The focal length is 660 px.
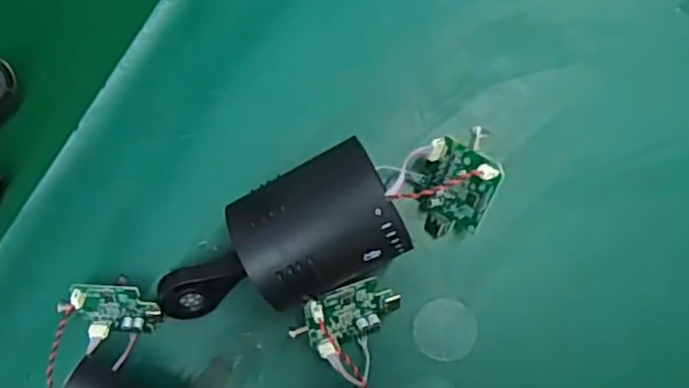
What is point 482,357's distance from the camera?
1.054 feet

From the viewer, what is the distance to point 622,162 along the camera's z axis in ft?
1.108

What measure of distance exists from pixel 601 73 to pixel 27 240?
0.960 ft

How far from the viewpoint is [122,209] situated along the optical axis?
0.325 m

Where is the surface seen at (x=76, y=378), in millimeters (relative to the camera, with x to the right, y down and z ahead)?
(-115, 79, 262)

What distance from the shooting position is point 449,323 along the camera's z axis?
323 mm

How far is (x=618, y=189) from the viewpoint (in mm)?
337

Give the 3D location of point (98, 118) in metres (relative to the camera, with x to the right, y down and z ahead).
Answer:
(-0.128, -0.039, 0.332)

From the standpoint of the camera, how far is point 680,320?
0.329 meters

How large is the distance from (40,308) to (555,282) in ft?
0.834

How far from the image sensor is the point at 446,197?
317 mm

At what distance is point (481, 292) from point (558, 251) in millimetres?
41

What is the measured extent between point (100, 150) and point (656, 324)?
279 millimetres

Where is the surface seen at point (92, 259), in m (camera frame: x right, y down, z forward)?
(-0.128, 0.033, 0.318)

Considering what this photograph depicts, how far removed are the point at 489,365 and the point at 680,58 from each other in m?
0.168

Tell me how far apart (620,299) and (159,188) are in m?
0.227

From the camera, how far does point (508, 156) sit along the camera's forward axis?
1.101ft

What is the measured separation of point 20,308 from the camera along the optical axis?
31.5 centimetres
